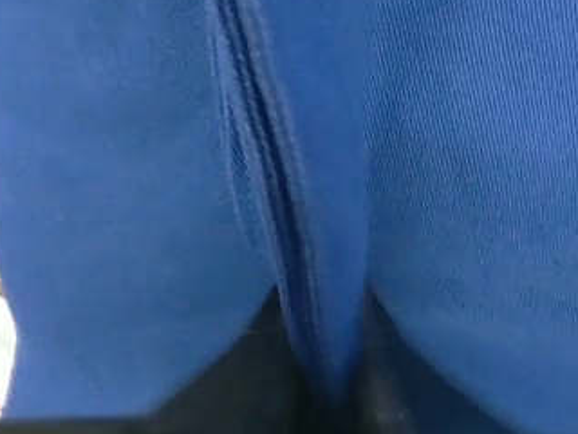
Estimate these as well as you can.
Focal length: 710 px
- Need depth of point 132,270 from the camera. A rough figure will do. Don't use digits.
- one hundred fifty-one millimetres
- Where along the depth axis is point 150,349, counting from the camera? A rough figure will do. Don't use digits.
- one hundred fifty-six millimetres
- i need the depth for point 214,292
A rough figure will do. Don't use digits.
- one hundred forty-nine millimetres
